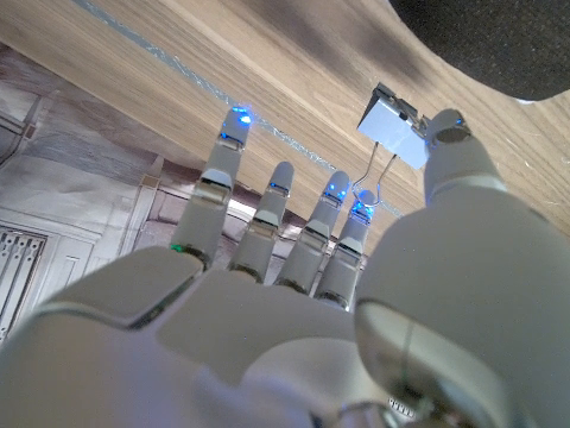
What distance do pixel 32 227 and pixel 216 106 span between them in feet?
1.069

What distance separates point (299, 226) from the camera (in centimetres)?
62.8

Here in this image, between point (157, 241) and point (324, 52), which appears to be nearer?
point (324, 52)

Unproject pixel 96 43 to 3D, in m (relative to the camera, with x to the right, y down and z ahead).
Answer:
(-0.226, -0.191, 0.352)

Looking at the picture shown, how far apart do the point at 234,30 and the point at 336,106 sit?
0.106 meters

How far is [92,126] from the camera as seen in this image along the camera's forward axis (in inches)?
19.22

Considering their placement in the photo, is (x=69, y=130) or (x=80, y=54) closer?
(x=80, y=54)

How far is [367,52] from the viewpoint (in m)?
0.193

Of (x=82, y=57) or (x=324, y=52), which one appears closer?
(x=324, y=52)

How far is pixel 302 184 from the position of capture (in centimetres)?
45.1

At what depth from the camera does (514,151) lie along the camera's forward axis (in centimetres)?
20.5

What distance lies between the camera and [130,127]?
1.684 ft

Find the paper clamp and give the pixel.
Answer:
(391, 119)

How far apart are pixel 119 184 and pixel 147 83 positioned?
17.6cm

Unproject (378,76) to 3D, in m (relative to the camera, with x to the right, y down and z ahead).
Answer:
(0.074, -0.100, 0.207)

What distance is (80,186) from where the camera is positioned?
1.491 feet

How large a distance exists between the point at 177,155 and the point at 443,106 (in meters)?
0.470

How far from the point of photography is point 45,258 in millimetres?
433

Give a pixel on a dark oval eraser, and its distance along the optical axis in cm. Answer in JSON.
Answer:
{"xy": [518, 43], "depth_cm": 11.6}
